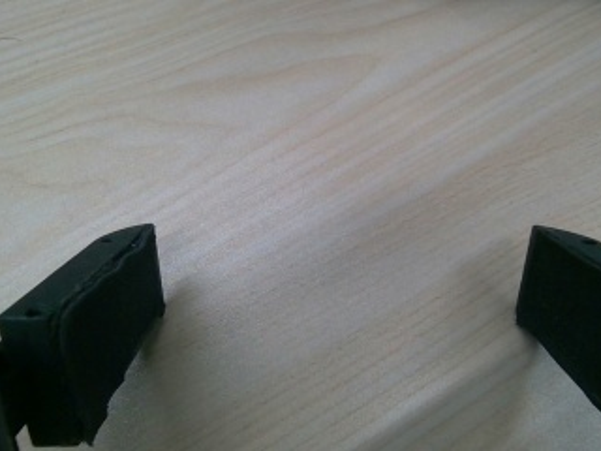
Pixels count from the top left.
- distance from camera to the spot at (57, 29): 15 centimetres
- distance from camera to the spot at (282, 94): 13 centimetres
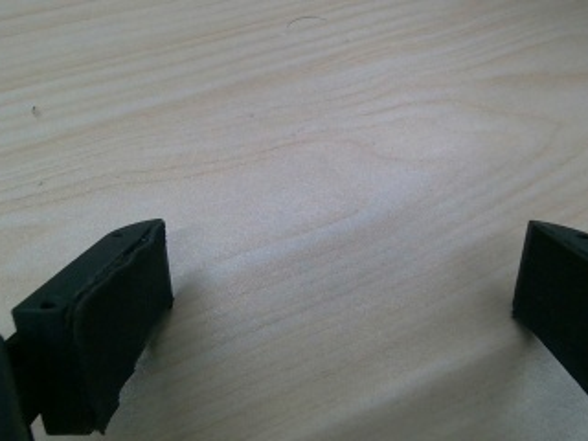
- distance from camera to the spot at (228, 395): 9 centimetres
- distance from camera to the spot at (520, 285): 9 centimetres
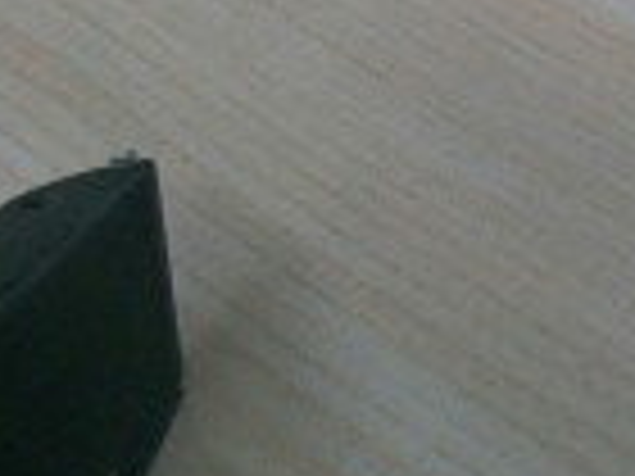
- distance from camera to the spot at (179, 374): 10 centimetres
- distance from camera to the spot at (47, 414): 7 centimetres
